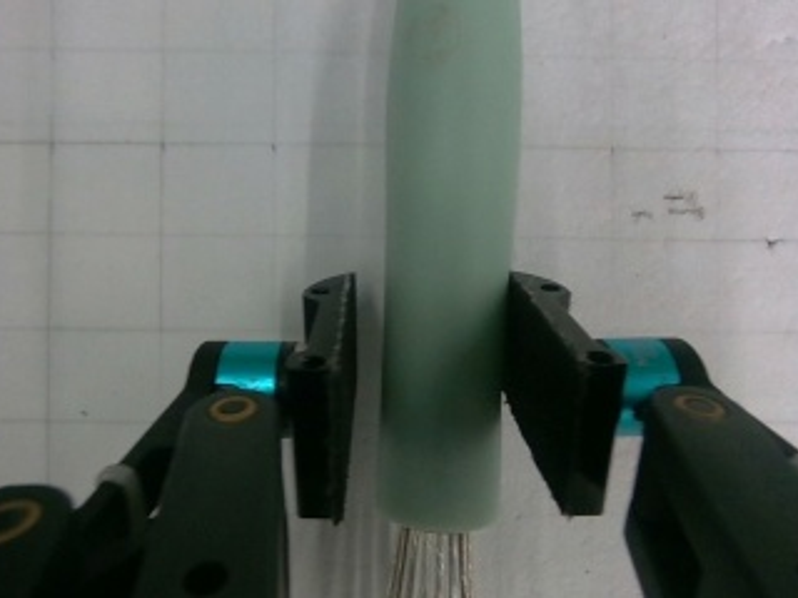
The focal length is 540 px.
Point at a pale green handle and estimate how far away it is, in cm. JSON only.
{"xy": [457, 36], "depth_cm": 8.2}
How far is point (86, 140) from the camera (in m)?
0.114
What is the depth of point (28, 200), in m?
0.114
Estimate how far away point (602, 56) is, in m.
0.116
